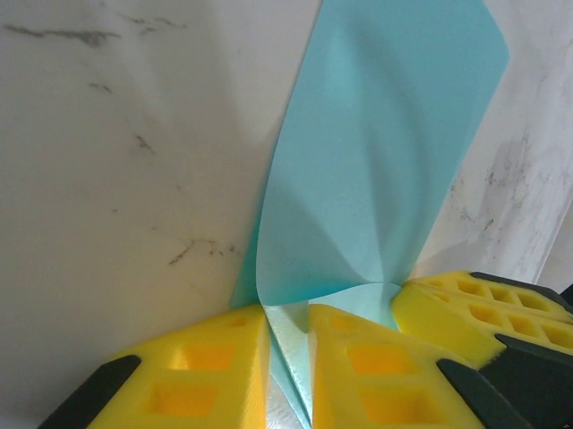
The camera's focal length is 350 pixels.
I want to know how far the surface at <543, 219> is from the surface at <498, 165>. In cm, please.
25.2 cm
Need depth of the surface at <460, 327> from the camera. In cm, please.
12.0 cm
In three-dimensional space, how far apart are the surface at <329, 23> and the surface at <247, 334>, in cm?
6.9 cm
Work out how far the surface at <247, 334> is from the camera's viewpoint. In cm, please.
7.2 cm
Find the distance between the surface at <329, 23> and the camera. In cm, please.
7.5 cm
